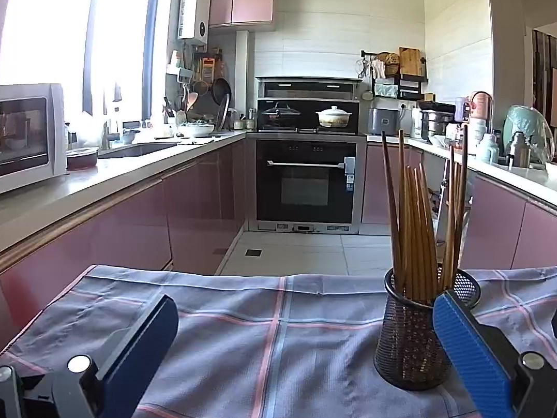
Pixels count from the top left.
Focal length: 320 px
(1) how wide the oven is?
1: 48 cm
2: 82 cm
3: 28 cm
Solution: 2
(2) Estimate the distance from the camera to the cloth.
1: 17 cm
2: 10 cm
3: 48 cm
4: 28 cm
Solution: 4
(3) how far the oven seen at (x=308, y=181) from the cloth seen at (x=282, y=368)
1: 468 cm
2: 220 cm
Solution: 2
